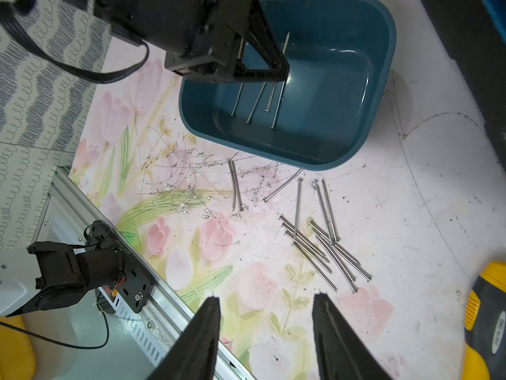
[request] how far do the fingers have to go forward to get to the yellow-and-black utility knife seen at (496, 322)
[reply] 5.8 cm from the fingertips.
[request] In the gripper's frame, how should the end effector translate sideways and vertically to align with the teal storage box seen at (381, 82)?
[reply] In the gripper frame, pointing the fingers straight at the teal storage box seen at (381, 82) calls for a shift of 10.5 cm to the right and 8.0 cm up.
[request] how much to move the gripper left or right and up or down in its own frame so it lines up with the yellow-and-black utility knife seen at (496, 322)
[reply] The gripper should go 20.7 cm to the right and 10.0 cm down.
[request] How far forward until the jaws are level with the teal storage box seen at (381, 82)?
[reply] 15.1 cm in the pointing direction.
